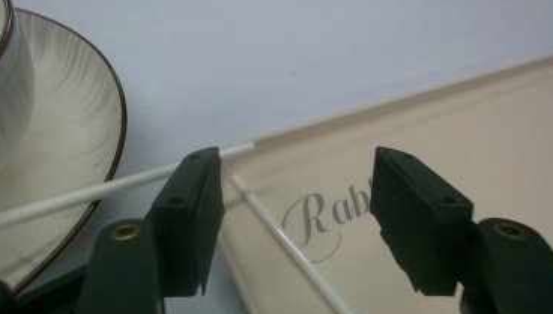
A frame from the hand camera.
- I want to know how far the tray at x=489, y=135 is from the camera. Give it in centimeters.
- 23.2 cm
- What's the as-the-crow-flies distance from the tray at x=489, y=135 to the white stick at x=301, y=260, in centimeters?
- 17.3 cm
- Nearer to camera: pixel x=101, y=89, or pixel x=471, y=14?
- pixel x=101, y=89
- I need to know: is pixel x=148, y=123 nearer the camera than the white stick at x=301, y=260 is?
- nope
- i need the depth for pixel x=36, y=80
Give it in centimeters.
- 16.6 cm
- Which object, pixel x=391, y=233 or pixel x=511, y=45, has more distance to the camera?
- pixel x=511, y=45
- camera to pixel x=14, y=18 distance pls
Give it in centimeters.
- 10.1 cm
